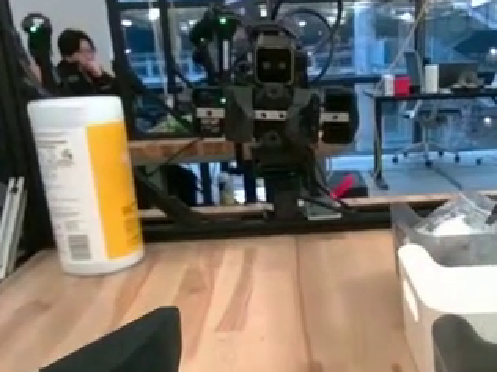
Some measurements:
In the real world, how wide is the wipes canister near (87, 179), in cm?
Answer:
Looks like 10.4 centimeters.
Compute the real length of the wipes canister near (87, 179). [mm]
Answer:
That's around 213 millimeters.
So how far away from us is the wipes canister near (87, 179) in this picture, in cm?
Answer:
About 61.1 centimeters.
